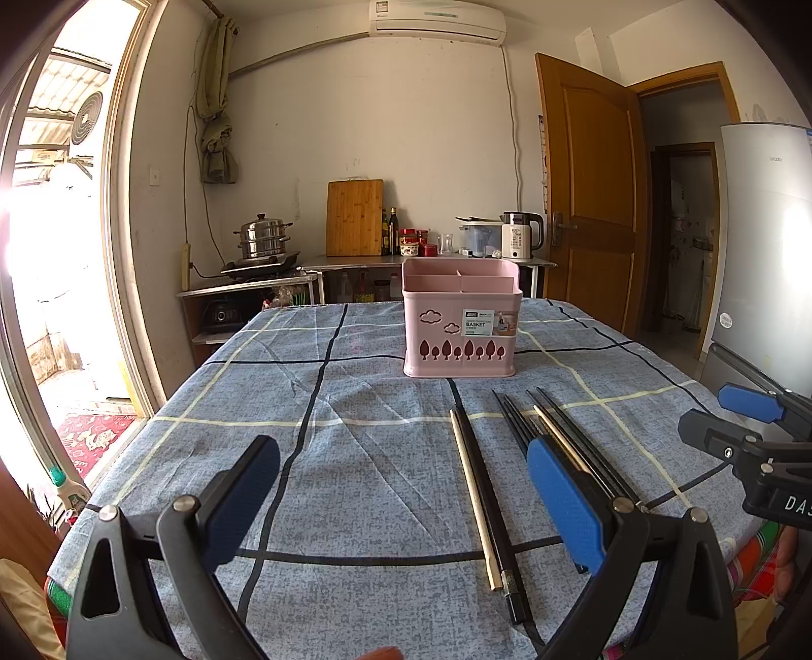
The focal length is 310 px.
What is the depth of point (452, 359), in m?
0.39
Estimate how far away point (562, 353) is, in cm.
44.2
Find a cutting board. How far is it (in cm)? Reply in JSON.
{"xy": [353, 202], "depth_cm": 156.0}
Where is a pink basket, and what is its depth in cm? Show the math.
Location: (461, 305)
Edges: (405, 317), (517, 317)
Size in the image = 517 − 405 = 112 px
Physical size ≈ 13.8 cm
Depth = focal length × physical size ÷ size in the image = 310 × 13.8 ÷ 112 = 38.2 cm
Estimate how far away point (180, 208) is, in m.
1.14
